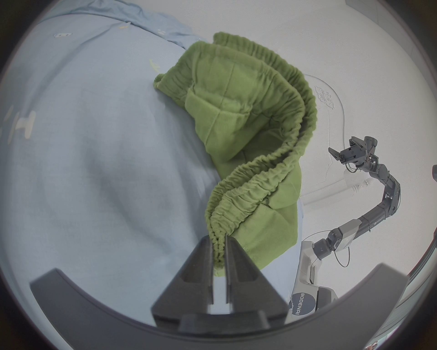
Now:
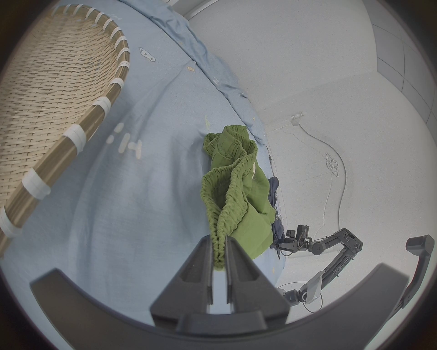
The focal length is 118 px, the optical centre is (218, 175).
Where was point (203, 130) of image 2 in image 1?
[150, 72]
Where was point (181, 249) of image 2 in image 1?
[145, 274]
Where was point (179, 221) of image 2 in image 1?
[118, 224]
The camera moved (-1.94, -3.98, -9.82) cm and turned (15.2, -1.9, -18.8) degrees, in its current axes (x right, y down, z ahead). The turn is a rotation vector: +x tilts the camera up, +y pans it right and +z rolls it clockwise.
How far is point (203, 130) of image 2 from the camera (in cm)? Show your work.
Match in image 1: (150, 72)
Lens distortion: too large to triangulate
Depth by eye ≈ 27.4 cm
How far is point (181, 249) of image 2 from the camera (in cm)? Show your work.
Match in image 1: (145, 274)
Lens distortion: too large to triangulate
Depth by eye ≈ 14.1 cm
